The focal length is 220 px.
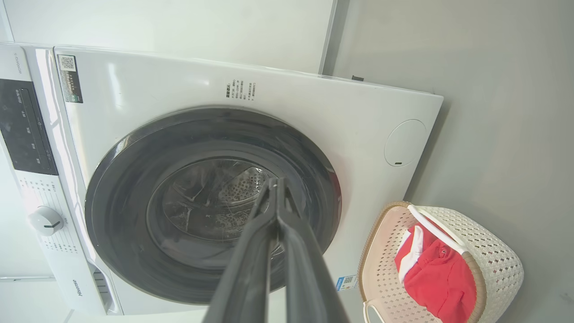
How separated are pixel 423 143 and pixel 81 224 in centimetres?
74.9

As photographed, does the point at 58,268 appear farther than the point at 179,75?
Yes

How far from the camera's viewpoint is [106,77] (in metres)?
0.32

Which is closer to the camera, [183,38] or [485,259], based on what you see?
[485,259]

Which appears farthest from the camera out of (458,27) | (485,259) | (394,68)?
(394,68)

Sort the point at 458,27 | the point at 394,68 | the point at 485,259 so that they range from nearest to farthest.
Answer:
the point at 485,259 < the point at 458,27 < the point at 394,68

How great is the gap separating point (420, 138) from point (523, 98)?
0.18 m

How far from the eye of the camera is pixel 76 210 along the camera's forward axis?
1.382ft

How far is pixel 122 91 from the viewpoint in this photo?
13.27 inches

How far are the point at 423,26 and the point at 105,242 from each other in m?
0.86

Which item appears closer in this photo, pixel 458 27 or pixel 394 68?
pixel 458 27

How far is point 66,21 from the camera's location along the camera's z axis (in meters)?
0.63

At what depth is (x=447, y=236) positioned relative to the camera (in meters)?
0.33

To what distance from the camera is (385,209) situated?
1.465 ft

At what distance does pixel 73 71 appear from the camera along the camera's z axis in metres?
0.31

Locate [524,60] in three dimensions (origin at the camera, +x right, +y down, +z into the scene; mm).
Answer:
(396, -199, 344)

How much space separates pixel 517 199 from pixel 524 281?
0.14 metres

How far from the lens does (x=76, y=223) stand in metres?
0.43

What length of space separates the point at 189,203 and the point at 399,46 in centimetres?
71.5

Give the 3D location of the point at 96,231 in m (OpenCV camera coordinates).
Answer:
(-0.333, 0.091, 0.376)

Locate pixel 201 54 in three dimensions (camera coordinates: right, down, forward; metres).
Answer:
(-0.302, -0.439, 0.765)

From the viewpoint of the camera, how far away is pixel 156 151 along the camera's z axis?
14.42 inches

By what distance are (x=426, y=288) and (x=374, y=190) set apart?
21.9 centimetres
